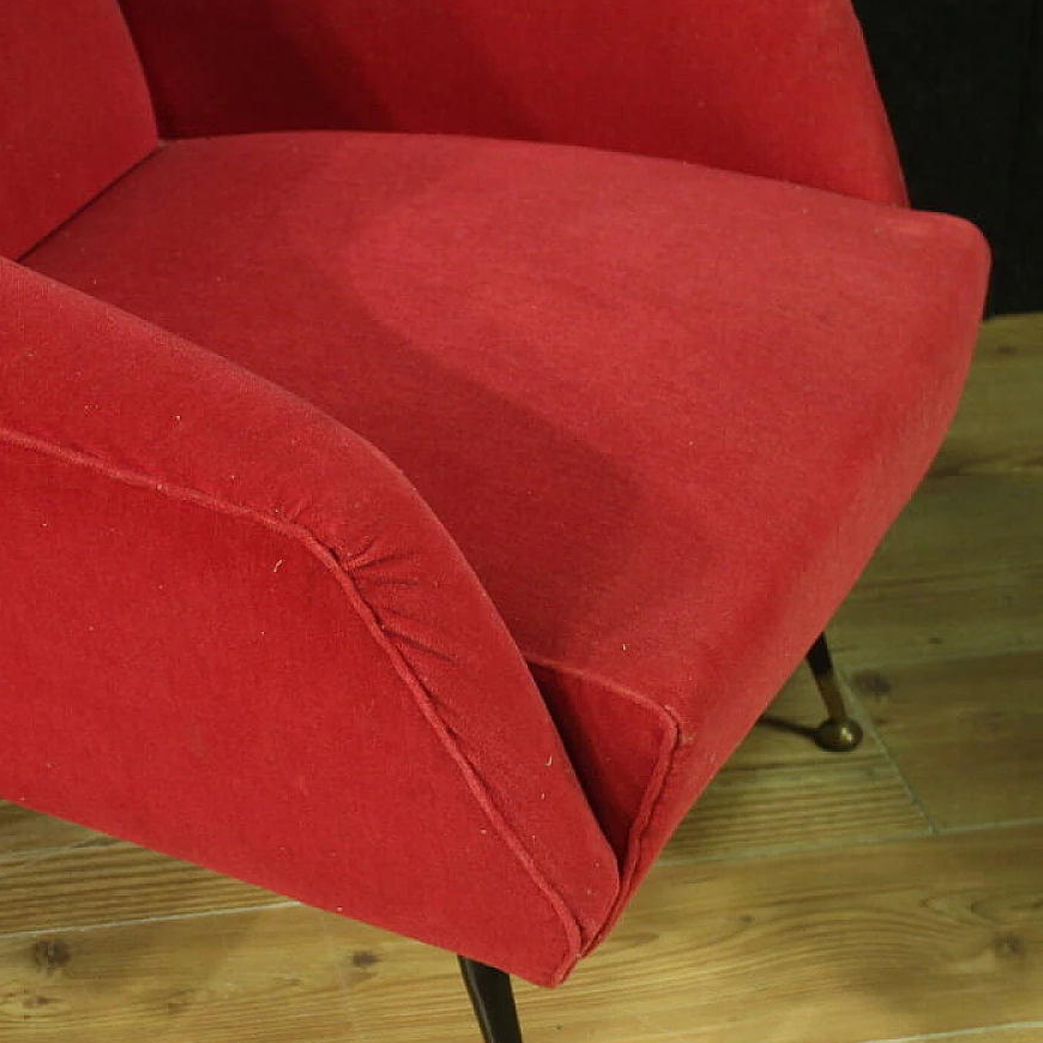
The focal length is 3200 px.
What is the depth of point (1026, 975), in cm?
184.3
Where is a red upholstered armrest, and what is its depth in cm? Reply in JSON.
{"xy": [54, 555], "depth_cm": 146.5}
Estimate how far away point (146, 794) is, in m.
1.540
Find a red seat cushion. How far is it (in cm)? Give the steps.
Position in the image: (578, 393)
Endpoints: (133, 172), (870, 547)
Size in pixels = sqrt((870 - 133)^2 + (547 - 172)^2) = 827 px
Actual size: about 43.1 cm
Depth = focal length * actual size / size in pixels = 3200 * 43.1 / 827 = 166.8 cm
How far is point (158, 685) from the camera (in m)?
1.485
